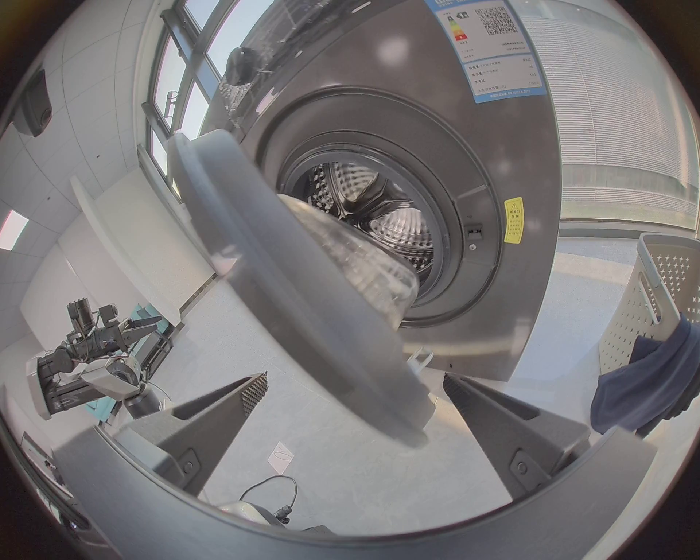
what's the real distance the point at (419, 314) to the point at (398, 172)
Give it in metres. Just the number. 0.271
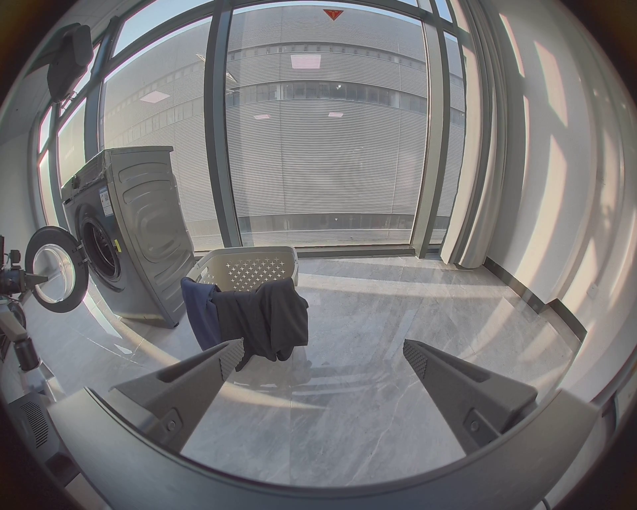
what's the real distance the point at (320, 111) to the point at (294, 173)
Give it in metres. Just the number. 0.453
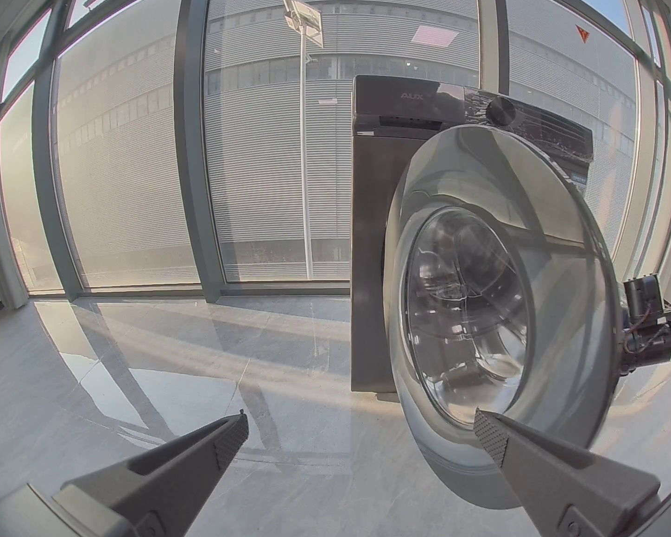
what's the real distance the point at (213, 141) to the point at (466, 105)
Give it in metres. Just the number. 1.206
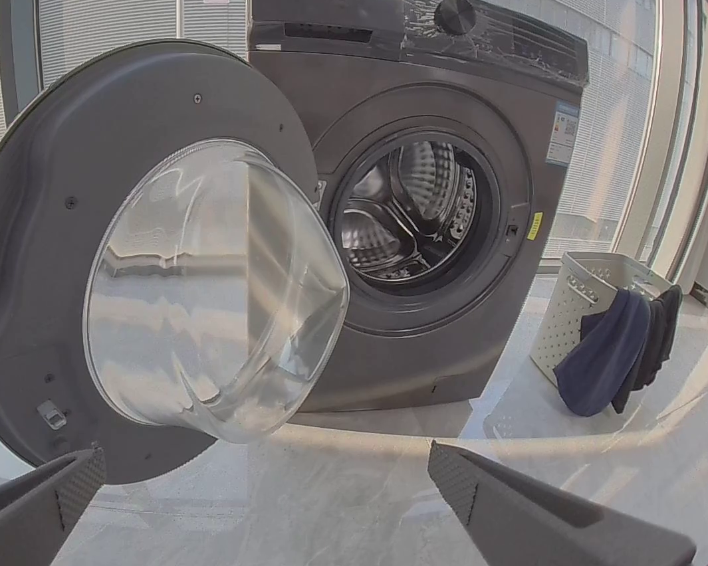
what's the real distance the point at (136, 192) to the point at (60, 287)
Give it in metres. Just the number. 0.084
